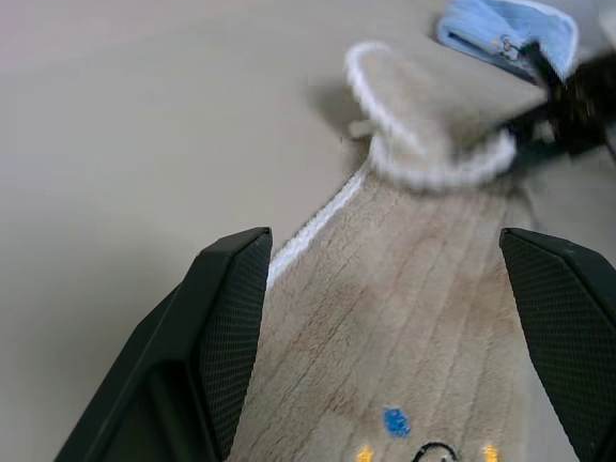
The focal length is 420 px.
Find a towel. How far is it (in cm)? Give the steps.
Pixel: (486, 26)
Endpoints: (448, 5), (575, 58)
Span in the image = √((575 − 448)² + (58 − 5)²) = 138 px
Real span ≈ 15.5 cm
Distance from the camera = focal length × real span ÷ span in the image = 420 × 15.5 ÷ 138 = 47.2 cm
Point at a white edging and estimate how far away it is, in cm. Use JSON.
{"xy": [286, 256], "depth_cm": 19.3}
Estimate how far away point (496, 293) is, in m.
0.211
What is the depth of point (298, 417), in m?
0.145
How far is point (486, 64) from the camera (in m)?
0.459
